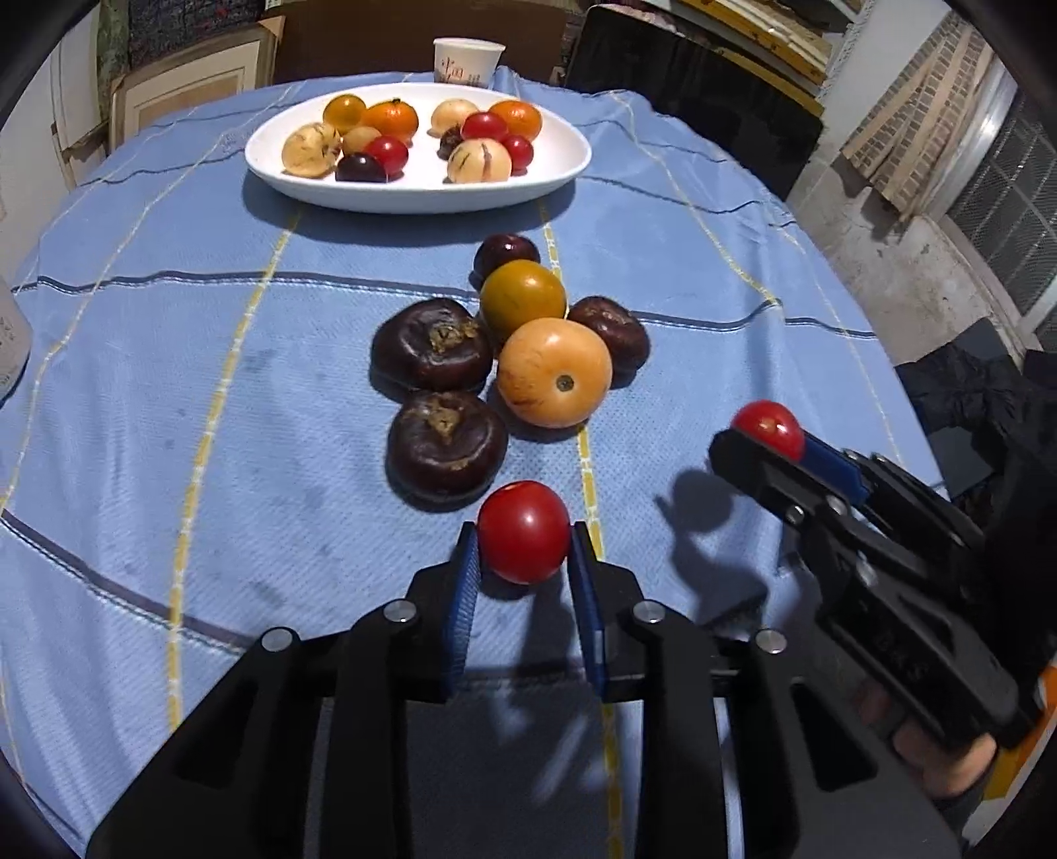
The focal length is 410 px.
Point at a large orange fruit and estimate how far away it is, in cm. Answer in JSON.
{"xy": [555, 368], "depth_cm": 14.3}
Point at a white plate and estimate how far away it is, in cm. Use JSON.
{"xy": [563, 150], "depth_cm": 26.6}
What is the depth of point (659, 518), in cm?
15.9
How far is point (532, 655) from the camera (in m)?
0.123
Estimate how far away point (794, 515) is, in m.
0.100
